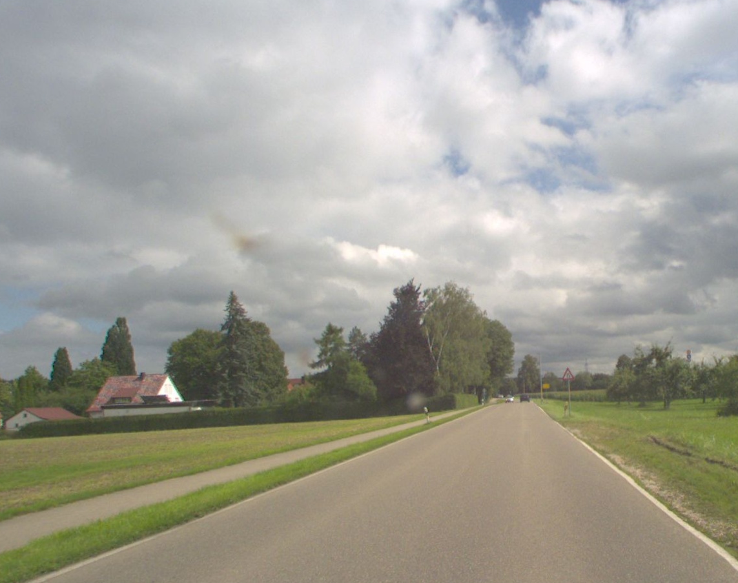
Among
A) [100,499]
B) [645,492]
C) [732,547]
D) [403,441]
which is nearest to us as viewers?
[732,547]

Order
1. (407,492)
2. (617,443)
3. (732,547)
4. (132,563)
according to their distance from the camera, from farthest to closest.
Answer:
(617,443), (407,492), (132,563), (732,547)

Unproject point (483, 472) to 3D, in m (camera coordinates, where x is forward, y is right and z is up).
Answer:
(11.62, 2.22, -3.42)

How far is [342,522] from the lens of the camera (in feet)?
25.1

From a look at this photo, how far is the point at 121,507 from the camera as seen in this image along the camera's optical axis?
45.2ft

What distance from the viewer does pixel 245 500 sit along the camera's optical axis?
10462 mm

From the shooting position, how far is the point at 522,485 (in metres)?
9.72

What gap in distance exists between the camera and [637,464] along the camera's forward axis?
1189 cm

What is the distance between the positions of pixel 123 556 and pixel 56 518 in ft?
23.7

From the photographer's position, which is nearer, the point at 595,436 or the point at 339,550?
the point at 339,550

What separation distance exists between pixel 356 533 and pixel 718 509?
4.55m

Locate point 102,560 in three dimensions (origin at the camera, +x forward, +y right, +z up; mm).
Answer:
(6921, -2634, -2752)

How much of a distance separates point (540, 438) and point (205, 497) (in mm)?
11481

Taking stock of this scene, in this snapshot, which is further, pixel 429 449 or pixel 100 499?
pixel 429 449

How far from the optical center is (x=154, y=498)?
14.8m

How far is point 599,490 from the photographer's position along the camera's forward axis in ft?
29.2

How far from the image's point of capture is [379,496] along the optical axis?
9.54 meters

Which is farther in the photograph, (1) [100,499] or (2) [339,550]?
(1) [100,499]

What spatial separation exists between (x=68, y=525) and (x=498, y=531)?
8.65 m

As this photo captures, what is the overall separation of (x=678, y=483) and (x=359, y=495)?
5.22 meters

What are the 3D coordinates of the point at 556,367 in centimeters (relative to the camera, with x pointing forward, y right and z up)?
(3585, 1128, -431)

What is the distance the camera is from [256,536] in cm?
744

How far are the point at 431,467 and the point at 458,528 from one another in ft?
20.7
